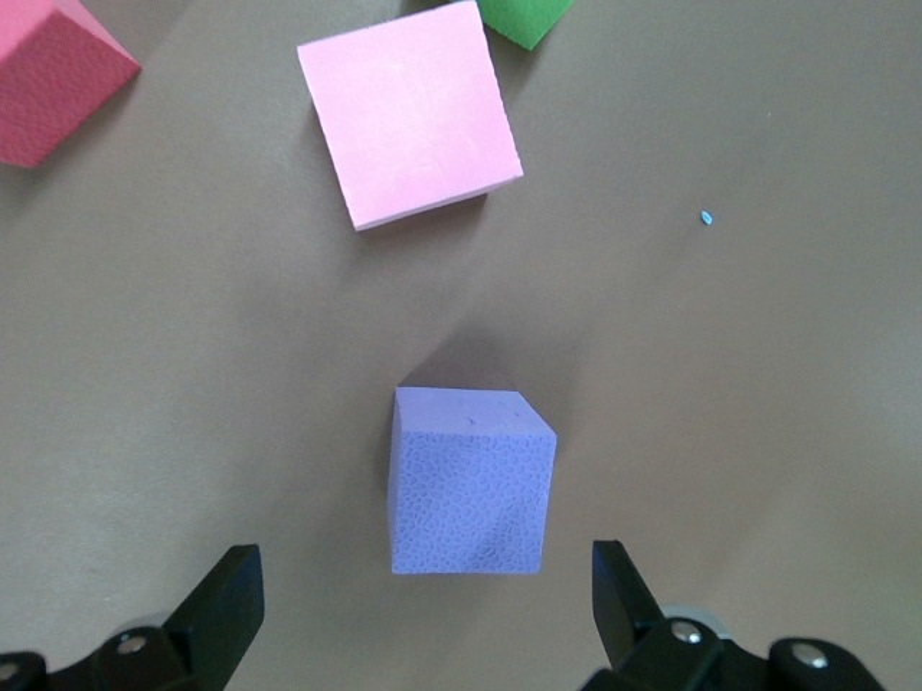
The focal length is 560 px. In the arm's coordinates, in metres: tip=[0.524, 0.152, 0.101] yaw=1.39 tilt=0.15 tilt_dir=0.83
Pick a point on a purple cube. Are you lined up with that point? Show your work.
Purple cube: at (471, 480)
Going straight down, the gripper lands at: (418, 480)
Error right in the picture ~ 0.021 m
Error up in the picture ~ -0.002 m
Picture right, in the arm's axes = (cos(yaw), sin(yaw)) = (cos(1.39), sin(1.39)) = (0.180, 0.984)
Picture up, in the arm's axes = (-sin(yaw), cos(yaw)) = (-0.984, 0.180)
Move = error right * picture right + error up * picture up = 0.021 * (0.180, 0.984) + (-0.002) * (-0.984, 0.180) = (0.006, 0.020) m
Target = tip + move = (0.524, 0.152) + (0.006, 0.020) = (0.530, 0.172) m
Length of the move = sqrt(0.006**2 + 0.020**2) = 0.021 m
Lined up (within 0.02 m)? 0.021 >= 0.02, so no
